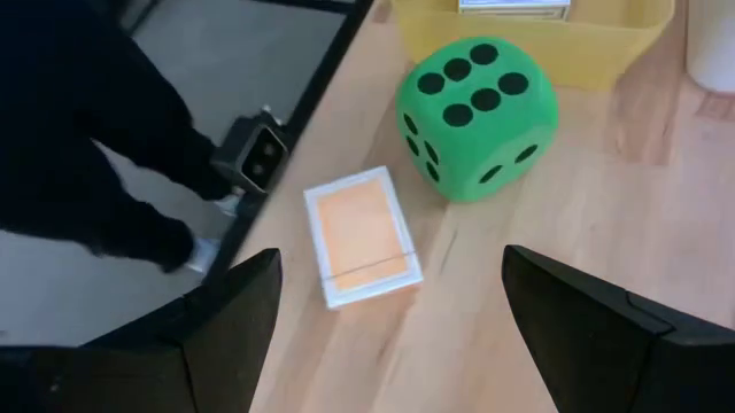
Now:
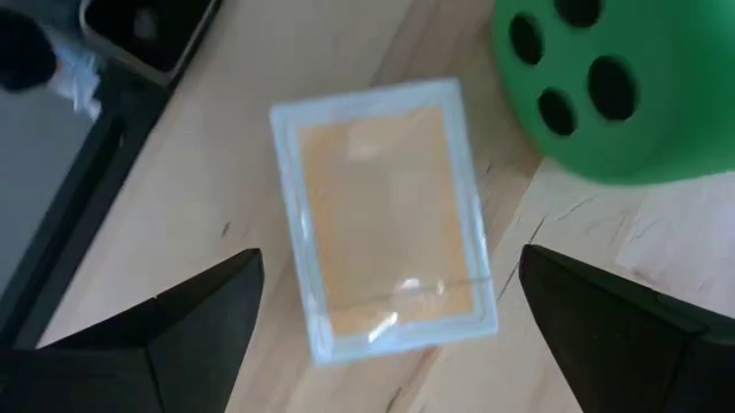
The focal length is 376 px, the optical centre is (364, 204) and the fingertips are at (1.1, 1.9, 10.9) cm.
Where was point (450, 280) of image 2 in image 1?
[393, 255]
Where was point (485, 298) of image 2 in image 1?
[411, 263]
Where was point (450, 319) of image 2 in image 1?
[396, 275]
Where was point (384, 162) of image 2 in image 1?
[356, 206]
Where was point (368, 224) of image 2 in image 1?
[350, 234]
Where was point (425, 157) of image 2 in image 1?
[375, 201]
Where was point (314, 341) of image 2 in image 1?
[327, 294]
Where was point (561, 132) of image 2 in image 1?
[437, 180]
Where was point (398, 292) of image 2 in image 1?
[368, 264]
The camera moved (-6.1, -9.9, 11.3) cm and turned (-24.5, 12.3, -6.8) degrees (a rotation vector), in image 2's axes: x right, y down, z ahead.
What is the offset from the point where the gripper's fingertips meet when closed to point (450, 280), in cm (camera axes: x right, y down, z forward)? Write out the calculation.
Same point in image 1: (393, 255)
Lens distortion: small
Corrected for the turn = (393, 255) rotated by (24.5, -12.3, 6.8) degrees = (314, 88)
Shift in y = 88 − 280 = -192 px
Pixels from centre = 88 − 204 = -116 px
Depth = (focal length × move down − pixels from centre × move ahead) ÷ shift = (376 × (-9.9) − (-116) × 11.3) ÷ (-192) = (-3722.4 − (-1310.8)) ÷ (-192) = -2411.6 ÷ (-192) = 12.6 cm
Right of the camera = (x − centre x) × depth ÷ focal length = (450 − 364) × 12.6 ÷ 376 = 2.9 cm
Down from the camera = (y − centre y) × depth ÷ focal length = (280 − 204) × 12.6 ÷ 376 = 2.5 cm
Offset = (right, down, depth) − fingertips = (2.9, 2.5, 12.6) − (1.1, 1.9, 10.9) = (1.8, 0.6, 1.7) cm
Would the fingertips close on that exact spot? maybe
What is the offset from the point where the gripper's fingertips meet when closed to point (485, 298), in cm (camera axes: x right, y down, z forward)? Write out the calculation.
Same point in image 1: (411, 263)
Lens distortion: small
Corrected for the turn = (411, 263) rotated by (24.5, -12.3, 6.8) degrees = (331, 99)
Shift in y = 99 − 298 = -199 px
Pixels from centre = 99 − 204 = -105 px
Depth = (focal length × move down − pixels from centre × move ahead) ÷ shift = (376 × (-9.9) − (-105) × 11.3) ÷ (-199) = (-3722.4 − (-1186.5)) ÷ (-199) = -2535.9 ÷ (-199) = 12.7 cm
Right of the camera = (x − centre x) × depth ÷ focal length = (485 − 364) × 12.7 ÷ 376 = 4.1 cm
Down from the camera = (y − centre y) × depth ÷ focal length = (298 − 204) × 12.7 ÷ 376 = 3.2 cm
Offset = (right, down, depth) − fingertips = (4.1, 3.2, 12.7) − (1.1, 1.9, 10.9) = (3.0, 1.3, 1.8) cm
Would the fingertips close on that exact spot? no
